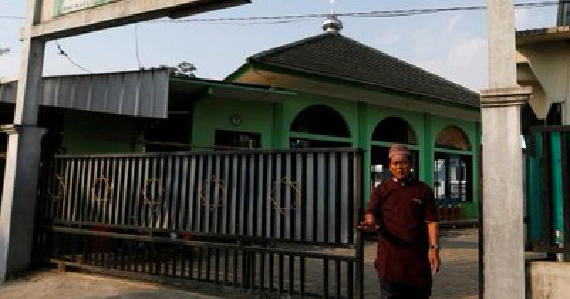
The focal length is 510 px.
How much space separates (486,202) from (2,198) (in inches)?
294

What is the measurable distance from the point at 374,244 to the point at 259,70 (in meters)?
4.82

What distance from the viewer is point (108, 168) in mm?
7618

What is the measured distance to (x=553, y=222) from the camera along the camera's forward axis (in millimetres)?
3972

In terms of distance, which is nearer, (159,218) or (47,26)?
(159,218)

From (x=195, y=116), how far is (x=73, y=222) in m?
4.09

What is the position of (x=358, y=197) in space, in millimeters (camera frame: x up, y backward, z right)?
(-482, -5171, 753)

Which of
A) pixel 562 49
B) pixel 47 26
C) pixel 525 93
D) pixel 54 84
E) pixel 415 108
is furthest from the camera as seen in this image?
pixel 415 108

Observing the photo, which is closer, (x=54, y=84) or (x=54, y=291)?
(x=54, y=291)

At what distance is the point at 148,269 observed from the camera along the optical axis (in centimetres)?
718

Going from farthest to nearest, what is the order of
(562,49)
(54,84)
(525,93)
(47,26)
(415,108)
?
(415,108) → (54,84) → (47,26) → (562,49) → (525,93)

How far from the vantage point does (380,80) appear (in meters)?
14.0

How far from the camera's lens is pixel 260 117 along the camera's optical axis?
1253cm

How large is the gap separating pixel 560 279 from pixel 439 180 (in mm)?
13425

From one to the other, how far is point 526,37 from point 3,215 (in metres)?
7.77

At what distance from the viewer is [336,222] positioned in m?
5.33

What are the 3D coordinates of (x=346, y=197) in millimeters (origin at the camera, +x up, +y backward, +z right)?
(-490, -5270, 635)

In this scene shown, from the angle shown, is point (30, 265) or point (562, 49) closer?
point (562, 49)

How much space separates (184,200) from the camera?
6.68 meters

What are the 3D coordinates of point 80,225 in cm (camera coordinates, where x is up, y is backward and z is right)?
(-110, -786, -295)

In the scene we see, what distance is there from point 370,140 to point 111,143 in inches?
261

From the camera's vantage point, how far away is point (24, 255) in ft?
27.2

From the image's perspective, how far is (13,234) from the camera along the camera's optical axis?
815 cm
